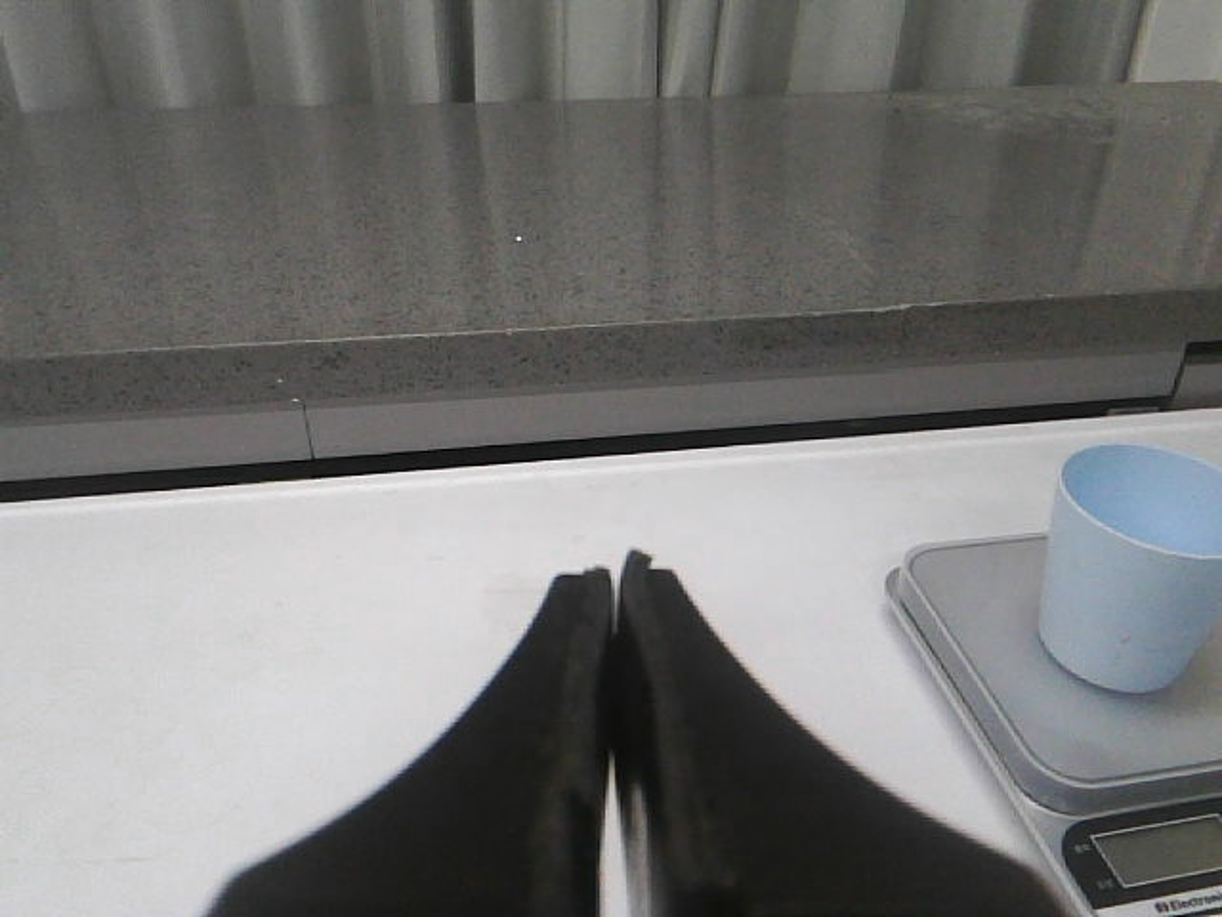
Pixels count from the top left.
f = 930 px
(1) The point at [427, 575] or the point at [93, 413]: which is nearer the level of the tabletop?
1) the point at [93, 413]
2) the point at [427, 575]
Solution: 2
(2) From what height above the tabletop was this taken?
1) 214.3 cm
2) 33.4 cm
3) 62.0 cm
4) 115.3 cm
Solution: 2
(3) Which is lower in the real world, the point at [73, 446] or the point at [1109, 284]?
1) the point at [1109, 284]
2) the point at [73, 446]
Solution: 2
